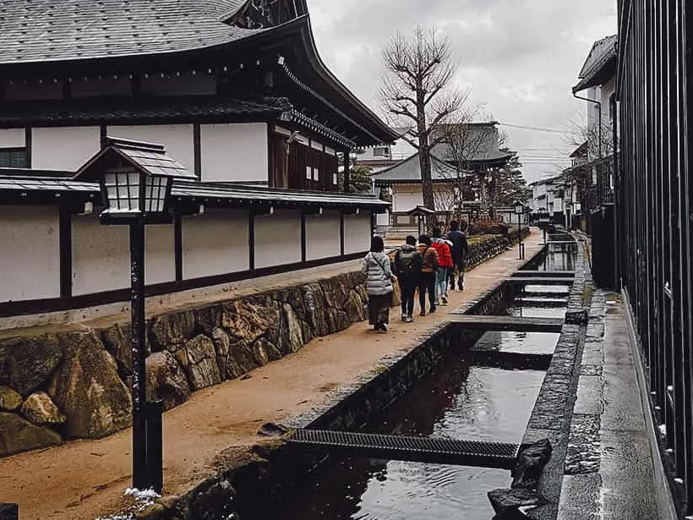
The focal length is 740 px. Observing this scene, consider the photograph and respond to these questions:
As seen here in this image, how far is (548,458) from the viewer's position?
6528mm

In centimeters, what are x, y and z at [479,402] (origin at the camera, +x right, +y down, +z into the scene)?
(194, 207, 1096)

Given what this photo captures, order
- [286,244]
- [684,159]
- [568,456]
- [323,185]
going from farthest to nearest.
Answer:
1. [323,185]
2. [286,244]
3. [568,456]
4. [684,159]

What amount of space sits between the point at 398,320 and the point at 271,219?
3.59 meters

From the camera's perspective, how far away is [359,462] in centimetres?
860

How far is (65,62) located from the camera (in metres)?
11.4

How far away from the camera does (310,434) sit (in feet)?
24.0

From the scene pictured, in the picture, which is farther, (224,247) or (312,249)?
(312,249)

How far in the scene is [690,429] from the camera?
8.40 ft

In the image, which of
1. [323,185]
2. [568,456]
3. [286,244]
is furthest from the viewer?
[323,185]

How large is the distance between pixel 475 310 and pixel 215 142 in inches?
286

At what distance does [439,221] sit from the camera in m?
40.5

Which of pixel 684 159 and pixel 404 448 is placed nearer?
pixel 684 159

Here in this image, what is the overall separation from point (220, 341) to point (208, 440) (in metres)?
2.67

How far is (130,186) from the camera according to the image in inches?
231

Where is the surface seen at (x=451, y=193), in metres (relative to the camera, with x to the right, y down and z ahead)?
(5.82, -3.71, 40.93)

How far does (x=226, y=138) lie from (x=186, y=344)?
464cm

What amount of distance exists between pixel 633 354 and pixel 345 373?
360 centimetres

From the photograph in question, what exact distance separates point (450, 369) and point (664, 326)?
9472mm

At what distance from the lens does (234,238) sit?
11355mm

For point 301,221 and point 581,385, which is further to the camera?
point 301,221

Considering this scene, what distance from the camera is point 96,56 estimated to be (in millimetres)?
11442

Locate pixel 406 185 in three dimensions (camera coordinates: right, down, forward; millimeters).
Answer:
(3508, -4395, 43542)
